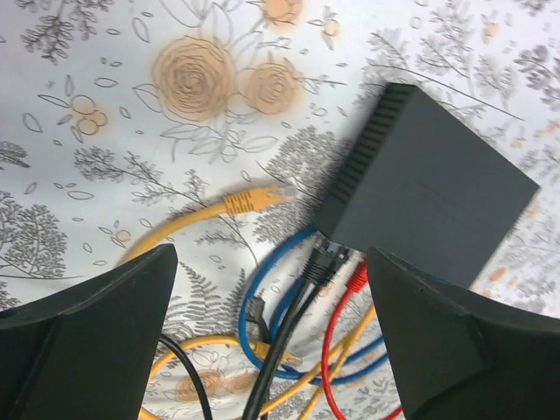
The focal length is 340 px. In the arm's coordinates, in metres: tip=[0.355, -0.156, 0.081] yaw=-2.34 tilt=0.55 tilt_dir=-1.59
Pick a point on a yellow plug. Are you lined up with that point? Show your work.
Yellow plug: pixel (255, 199)
Where the gripper would land: (227, 195)
Gap right in the image ≈ 0.016 m
Gap up in the image ≈ -0.002 m
Image right, in the arm's axes = (cos(yaw), sin(yaw)) = (cos(-2.34), sin(-2.34)) = (-0.696, -0.718)
Image up, in the arm's axes = (-sin(yaw), cos(yaw)) = (0.718, -0.696)
Move = gap right · image right + gap up · image up = 0.016 · (-0.696, -0.718) + (-0.002) · (0.718, -0.696) = (-0.013, -0.010) m
Target = tip + move = (0.355, -0.156) + (-0.013, -0.010) = (0.342, -0.166) m
Distance to move = √((-0.013)² + (-0.010)²) = 0.016 m
Lined up (within 0.02 m)? 0.016 < 0.02, so yes
